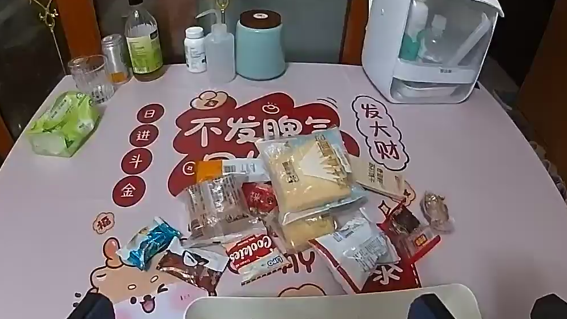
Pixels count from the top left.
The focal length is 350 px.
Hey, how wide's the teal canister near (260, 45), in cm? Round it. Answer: 10 cm
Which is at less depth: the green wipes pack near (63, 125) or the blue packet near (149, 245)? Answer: I'd say the blue packet.
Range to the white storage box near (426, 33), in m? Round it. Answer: It's 0.58 m away.
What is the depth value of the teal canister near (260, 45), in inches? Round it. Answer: Approximately 26 in.
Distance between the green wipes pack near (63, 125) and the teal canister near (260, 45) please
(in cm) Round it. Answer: The distance is about 41 cm.
